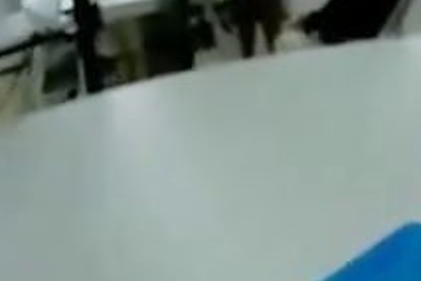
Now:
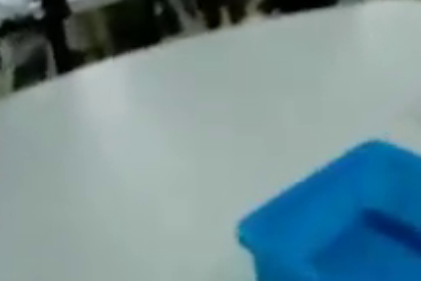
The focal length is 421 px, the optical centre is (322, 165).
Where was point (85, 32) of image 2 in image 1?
[118, 40]
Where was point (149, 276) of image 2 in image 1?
out of view
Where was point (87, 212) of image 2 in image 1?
[109, 262]
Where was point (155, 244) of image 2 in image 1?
out of view
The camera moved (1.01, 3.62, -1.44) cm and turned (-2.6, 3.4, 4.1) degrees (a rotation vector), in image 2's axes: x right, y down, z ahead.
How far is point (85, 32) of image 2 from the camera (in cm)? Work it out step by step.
In image 1: (118, 40)
Lens distortion: too large to triangulate
Depth by eye ≈ 242.6 cm
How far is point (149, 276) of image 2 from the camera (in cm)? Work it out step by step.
In image 1: out of view, so can't triangulate
Depth by eye ≈ 24.1 cm
